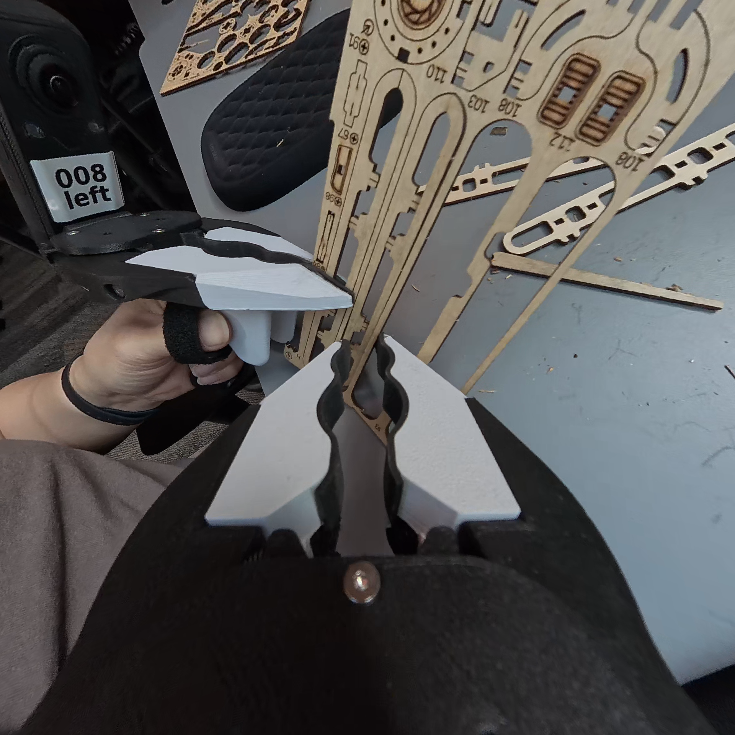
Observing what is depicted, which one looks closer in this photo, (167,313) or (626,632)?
(626,632)

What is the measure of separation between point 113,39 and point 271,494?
1.024 metres

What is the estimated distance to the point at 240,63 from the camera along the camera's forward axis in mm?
301

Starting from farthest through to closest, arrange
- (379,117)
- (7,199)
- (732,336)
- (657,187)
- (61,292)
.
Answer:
(7,199), (61,292), (657,187), (732,336), (379,117)

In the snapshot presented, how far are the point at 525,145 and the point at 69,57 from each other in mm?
227

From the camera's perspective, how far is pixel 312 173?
0.233m

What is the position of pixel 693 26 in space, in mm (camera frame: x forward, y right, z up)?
(64, 68, 71)

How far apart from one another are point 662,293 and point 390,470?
15.2 cm

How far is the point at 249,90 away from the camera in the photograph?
0.257 metres

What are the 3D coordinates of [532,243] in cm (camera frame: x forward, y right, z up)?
(16.2, 8.7, 6.5)

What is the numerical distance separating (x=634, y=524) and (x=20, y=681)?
25.3cm

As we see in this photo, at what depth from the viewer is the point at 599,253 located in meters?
0.153

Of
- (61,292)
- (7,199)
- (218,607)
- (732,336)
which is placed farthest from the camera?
(7,199)

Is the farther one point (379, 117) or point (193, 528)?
point (379, 117)

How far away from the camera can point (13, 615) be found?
0.135m

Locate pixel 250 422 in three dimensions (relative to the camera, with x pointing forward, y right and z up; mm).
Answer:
(88, -33, -16)

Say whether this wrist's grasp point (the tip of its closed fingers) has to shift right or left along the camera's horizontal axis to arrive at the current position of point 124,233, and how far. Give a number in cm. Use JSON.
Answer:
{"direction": "left", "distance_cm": 12.2}

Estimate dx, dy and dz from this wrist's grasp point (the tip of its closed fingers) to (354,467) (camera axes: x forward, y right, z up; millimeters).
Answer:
(11, -5, -66)

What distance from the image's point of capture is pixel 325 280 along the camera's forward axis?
0.438ft

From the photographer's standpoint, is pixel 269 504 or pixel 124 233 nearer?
pixel 269 504

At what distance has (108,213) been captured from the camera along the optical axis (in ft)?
0.580

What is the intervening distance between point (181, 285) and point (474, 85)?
123 mm

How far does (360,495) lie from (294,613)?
0.117 m

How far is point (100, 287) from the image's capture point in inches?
5.21

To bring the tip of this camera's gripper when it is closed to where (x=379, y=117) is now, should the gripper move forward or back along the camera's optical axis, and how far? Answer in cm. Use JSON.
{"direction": "back", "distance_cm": 5.2}

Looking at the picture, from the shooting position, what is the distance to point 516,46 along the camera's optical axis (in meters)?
0.078

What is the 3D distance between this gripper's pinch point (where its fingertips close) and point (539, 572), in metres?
0.115
